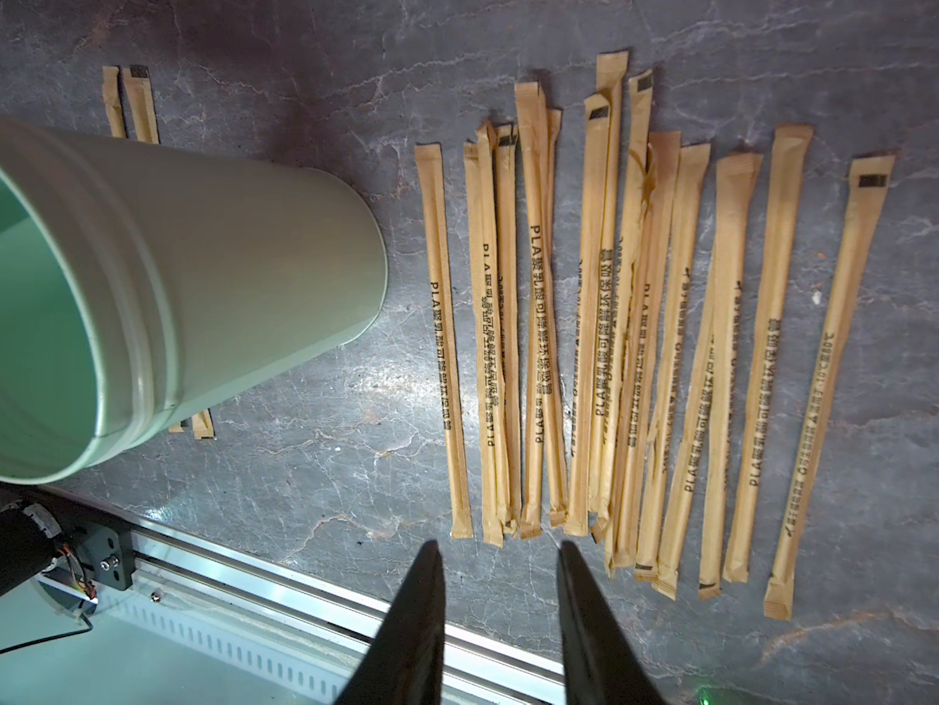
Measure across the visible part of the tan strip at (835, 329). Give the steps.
Real size ≈ 24.1 cm
Opposite edges: (770, 617), (874, 157)
Size in pixels = √((874 − 770)² + (617 − 157)²) = 472 px
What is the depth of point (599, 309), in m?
0.225
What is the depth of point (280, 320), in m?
0.167
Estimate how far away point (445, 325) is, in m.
0.250
